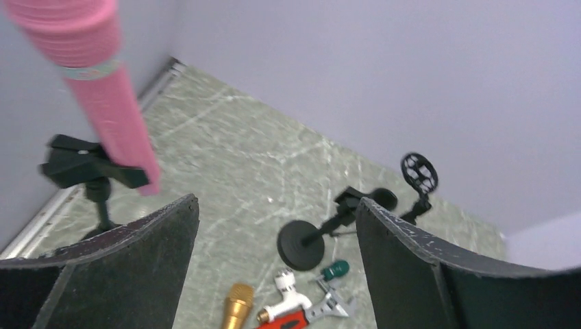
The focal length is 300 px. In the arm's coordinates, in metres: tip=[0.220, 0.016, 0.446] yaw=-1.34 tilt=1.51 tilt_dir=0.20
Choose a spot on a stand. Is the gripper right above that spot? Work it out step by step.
Stand: at (79, 164)
Spot straight below the gripper: (168, 318)
Gap right in the image ≈ -0.121 m
Gap up in the image ≈ 0.062 m
Image right, in the arm's axes = (cos(yaw), sin(yaw)) = (cos(-1.34), sin(-1.34)) = (0.229, -0.973)
Image up, in the arm's axes = (-sin(yaw), cos(yaw)) = (0.973, 0.229)
Move = gap right · image right + gap up · image up = -0.121 · (0.229, -0.973) + 0.062 · (0.973, 0.229) = (0.033, 0.132) m
New position = tip + move = (0.220, 0.016) + (0.033, 0.132) = (0.253, 0.148) m
Length of the move = √(0.033² + 0.132²) = 0.136 m
Lined up (within 0.02 m)? 0.136 ≥ 0.02, so no
